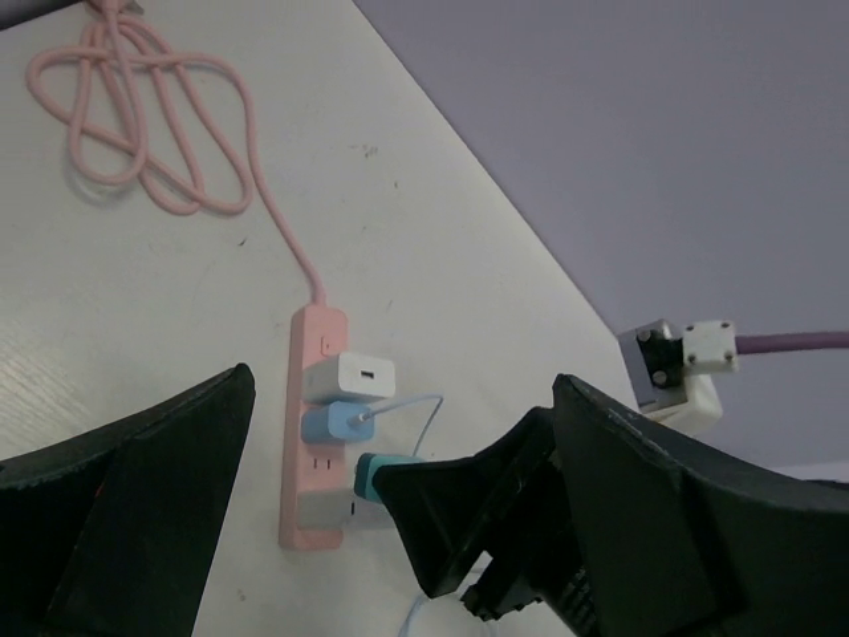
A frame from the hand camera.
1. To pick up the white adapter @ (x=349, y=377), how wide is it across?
approximately 3.8 cm
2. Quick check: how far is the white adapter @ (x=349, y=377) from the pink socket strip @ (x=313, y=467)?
approximately 8.4 cm
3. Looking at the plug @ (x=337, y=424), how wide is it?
approximately 3.1 cm
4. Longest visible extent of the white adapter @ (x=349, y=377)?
approximately 7.4 cm
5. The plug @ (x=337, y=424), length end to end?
approximately 5.6 cm
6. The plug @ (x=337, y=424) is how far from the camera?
approximately 38.9 cm
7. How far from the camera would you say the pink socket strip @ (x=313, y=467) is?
approximately 41.5 cm
